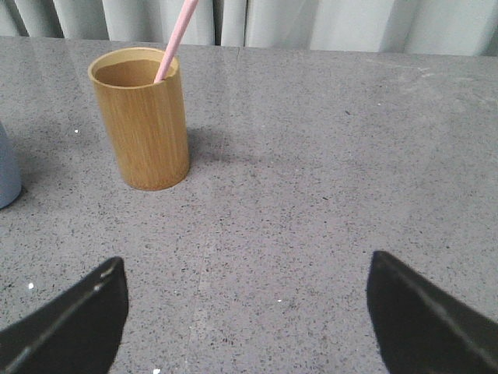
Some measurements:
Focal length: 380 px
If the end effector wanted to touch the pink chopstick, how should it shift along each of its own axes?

4.7 cm left, 8.4 cm up and 20.8 cm forward

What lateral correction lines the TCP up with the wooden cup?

9.8 cm left

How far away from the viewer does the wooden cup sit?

approx. 34.6 cm

